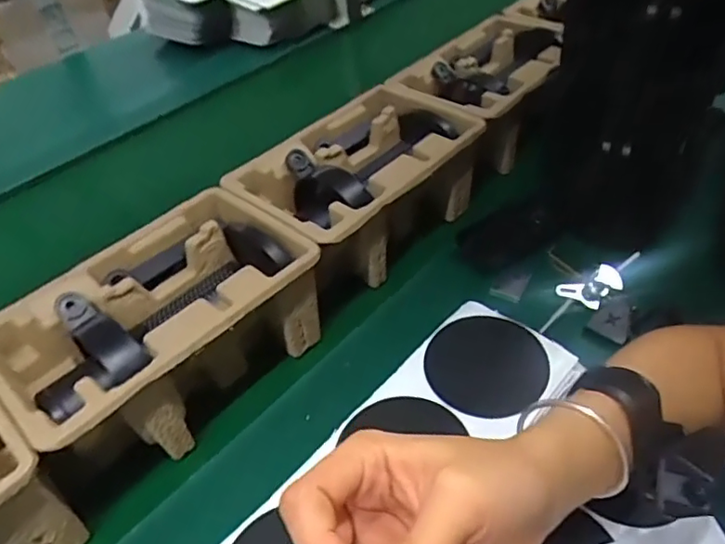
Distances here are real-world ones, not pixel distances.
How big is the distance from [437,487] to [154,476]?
0.310 m

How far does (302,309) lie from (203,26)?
67.4cm

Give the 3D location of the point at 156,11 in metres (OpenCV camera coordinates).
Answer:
(-0.332, -0.422, 0.958)

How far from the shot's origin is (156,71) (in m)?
1.092

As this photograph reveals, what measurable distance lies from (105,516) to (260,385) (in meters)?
0.144

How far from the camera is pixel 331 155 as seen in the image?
21.55 inches

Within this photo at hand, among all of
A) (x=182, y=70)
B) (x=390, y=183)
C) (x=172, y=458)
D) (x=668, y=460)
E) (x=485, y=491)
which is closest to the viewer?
(x=485, y=491)

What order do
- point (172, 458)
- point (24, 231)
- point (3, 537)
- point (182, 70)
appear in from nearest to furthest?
1. point (3, 537)
2. point (172, 458)
3. point (24, 231)
4. point (182, 70)

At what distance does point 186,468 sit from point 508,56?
58.8 cm

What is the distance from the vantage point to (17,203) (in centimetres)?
86.5

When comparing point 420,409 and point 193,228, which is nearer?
point 420,409

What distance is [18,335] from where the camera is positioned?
440 mm

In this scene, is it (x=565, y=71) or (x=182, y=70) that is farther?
(x=182, y=70)

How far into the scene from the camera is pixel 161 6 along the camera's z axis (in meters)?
0.943

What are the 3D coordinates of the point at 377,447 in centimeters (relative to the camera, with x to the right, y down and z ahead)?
(0.6, 7.1, 23.2)

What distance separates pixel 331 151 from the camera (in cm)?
54.7

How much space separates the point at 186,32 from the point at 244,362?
688 millimetres

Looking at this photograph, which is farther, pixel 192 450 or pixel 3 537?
pixel 192 450

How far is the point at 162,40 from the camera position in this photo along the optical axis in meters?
1.027

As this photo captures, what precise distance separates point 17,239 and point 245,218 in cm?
56.6

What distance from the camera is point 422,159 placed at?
1.704ft

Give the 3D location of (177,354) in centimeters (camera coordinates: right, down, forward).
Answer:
(-12.3, 5.5, 39.6)

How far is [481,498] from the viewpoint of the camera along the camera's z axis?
20.5 centimetres
